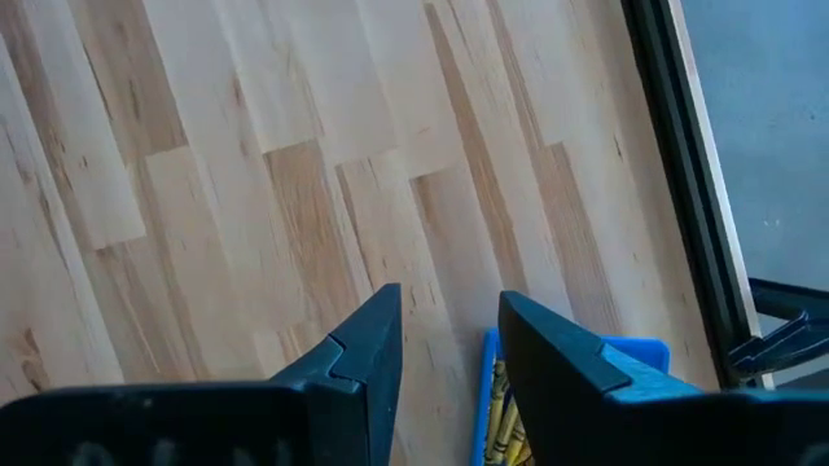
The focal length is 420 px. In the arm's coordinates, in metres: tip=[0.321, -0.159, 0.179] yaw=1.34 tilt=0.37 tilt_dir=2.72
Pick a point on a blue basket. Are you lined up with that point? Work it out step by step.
Blue basket: pixel (649, 350)
Where the gripper would land: (418, 260)
Offset right in the picture ≈ 0.139 m
Offset up in the picture ≈ -0.051 m
Picture right, in the arm's axes = (cos(yaw), sin(yaw)) = (cos(1.34), sin(1.34)) = (0.229, 0.973)
Picture up, in the arm's axes = (-sin(yaw), cos(yaw)) = (-0.973, 0.229)
Move = offset right × picture right + offset up × picture up = 0.139 × (0.229, 0.973) + (-0.051) × (-0.973, 0.229) = (0.081, 0.124) m
Target = tip + move = (0.321, -0.159) + (0.081, 0.124) = (0.402, -0.035) m
Distance to move = √(0.081² + 0.124²) = 0.148 m
Lined up (within 0.02 m)? 0.148 ≥ 0.02, so no
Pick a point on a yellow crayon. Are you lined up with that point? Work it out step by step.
Yellow crayon: pixel (496, 394)
Where the gripper would land: (418, 260)
Offset right in the picture ≈ 0.053 m
Offset up in the picture ≈ -0.088 m
Picture right, in the arm's axes = (cos(yaw), sin(yaw)) = (cos(1.34), sin(1.34)) = (0.229, 0.973)
Picture up, in the arm's axes = (-sin(yaw), cos(yaw)) = (-0.973, 0.229)
Move = offset right × picture right + offset up × picture up = 0.053 × (0.229, 0.973) + (-0.088) × (-0.973, 0.229) = (0.098, 0.031) m
Target = tip + move = (0.321, -0.159) + (0.098, 0.031) = (0.419, -0.128) m
Distance to move = √(0.098² + 0.031²) = 0.103 m
Lined up (within 0.02 m)? 0.103 ≥ 0.02, so no
